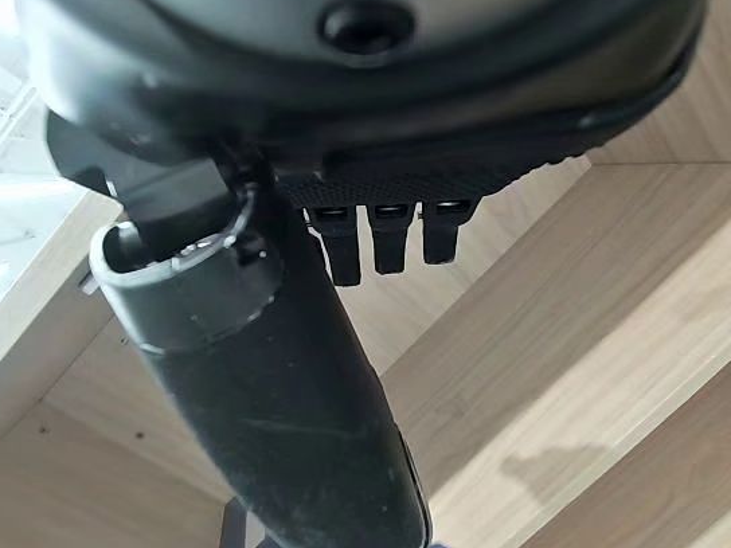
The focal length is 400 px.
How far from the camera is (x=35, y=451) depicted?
0.43 m

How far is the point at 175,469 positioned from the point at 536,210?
606 mm

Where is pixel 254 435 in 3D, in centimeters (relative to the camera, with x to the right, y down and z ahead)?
(-1.7, 2.5, 6.0)

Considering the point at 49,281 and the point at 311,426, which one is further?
the point at 49,281

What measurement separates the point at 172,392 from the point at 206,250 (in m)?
0.02

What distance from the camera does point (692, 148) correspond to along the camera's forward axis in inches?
16.44

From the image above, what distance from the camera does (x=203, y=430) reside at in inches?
2.35

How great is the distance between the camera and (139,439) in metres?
0.53

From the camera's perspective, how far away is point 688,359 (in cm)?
28.9

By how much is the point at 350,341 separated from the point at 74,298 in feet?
0.74

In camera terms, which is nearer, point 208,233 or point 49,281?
point 208,233

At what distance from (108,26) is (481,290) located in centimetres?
52.7

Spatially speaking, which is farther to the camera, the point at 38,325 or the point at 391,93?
the point at 38,325

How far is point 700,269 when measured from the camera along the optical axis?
1.113ft

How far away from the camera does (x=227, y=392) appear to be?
0.06 m

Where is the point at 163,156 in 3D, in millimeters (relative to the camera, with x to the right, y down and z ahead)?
(-28, -16, 55)

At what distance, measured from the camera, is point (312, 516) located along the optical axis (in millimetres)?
69

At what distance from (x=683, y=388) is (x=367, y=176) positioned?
31.4 cm

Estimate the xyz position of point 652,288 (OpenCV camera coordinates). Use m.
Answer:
(0.239, 0.013, 0.354)

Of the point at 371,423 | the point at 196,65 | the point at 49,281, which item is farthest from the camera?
the point at 49,281

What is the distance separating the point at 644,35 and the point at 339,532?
0.09 meters

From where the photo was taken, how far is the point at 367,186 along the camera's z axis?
0.07 m

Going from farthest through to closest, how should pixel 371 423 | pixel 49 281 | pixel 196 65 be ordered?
pixel 49 281 > pixel 371 423 > pixel 196 65
